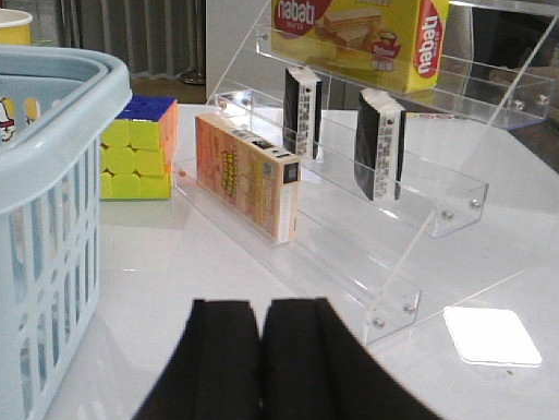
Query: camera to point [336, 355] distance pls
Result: ~3.6 inches
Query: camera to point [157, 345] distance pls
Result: ~14.8 inches
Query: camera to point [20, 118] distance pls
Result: ~14.2 inches
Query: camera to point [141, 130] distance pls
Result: ~20.8 inches
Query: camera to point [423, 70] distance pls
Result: ~17.6 inches
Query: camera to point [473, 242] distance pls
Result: ~20.9 inches
